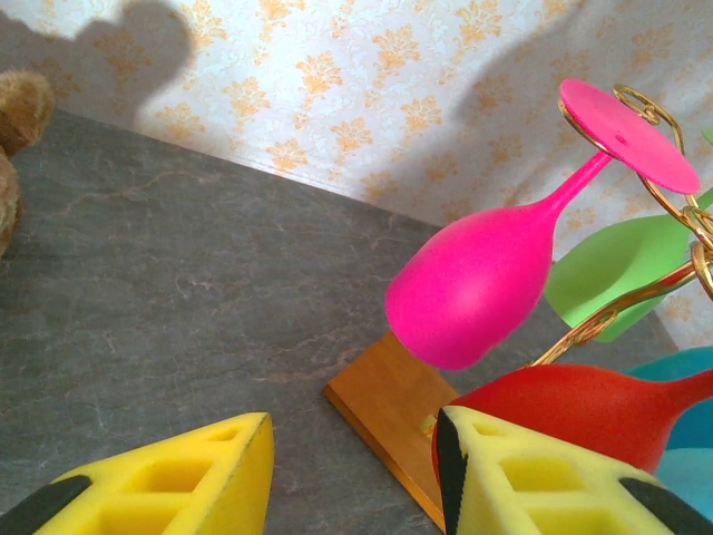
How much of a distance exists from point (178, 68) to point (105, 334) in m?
0.32

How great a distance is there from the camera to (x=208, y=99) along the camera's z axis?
1.770ft

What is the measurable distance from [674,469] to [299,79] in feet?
1.67

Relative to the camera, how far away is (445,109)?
1.883ft

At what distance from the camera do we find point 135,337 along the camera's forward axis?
397mm

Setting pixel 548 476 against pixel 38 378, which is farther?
pixel 38 378

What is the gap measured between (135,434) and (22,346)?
117 mm

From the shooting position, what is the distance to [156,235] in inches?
18.77

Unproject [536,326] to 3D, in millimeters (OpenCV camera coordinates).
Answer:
(283, 88, 666)

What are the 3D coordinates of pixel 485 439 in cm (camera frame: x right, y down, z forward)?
(2.3, 2.9, 7.4)

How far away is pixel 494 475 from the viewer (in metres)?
0.06

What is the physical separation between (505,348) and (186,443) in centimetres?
58.5

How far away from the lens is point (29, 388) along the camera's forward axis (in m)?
0.34

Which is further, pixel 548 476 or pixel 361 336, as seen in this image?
pixel 361 336

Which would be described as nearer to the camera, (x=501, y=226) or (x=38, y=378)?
(x=501, y=226)

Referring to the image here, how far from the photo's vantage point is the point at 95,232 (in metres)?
0.45

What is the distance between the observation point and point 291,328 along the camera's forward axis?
476 mm

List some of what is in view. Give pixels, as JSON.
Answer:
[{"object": "pink glass", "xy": [479, 280]}]
